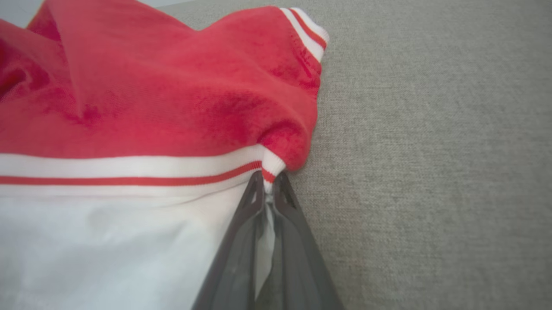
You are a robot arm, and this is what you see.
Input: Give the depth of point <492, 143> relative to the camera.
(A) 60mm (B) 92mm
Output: (B) 92mm
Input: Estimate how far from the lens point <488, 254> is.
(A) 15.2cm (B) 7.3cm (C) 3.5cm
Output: (B) 7.3cm
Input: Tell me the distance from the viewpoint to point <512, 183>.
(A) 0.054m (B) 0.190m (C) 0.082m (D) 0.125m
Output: (C) 0.082m
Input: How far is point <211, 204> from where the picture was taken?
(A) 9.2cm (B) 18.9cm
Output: (A) 9.2cm
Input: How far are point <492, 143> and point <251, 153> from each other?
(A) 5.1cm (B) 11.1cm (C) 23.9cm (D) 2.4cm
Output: (B) 11.1cm
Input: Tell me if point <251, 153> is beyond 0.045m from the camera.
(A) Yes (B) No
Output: (A) Yes
